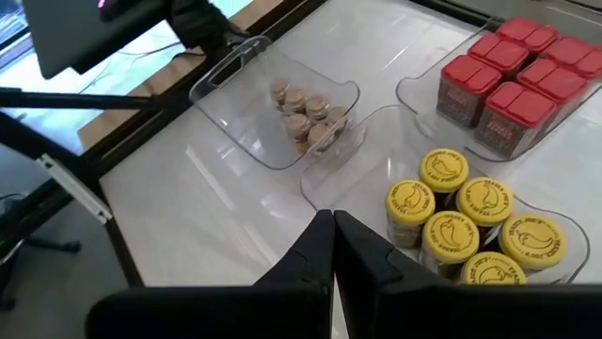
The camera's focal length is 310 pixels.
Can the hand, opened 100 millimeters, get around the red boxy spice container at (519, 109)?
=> yes
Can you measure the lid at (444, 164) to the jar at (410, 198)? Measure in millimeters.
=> 53 millimeters
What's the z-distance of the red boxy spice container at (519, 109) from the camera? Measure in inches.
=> 14.3 inches
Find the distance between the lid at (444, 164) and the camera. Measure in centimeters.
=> 32.4 centimeters
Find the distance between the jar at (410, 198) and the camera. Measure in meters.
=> 0.317 meters
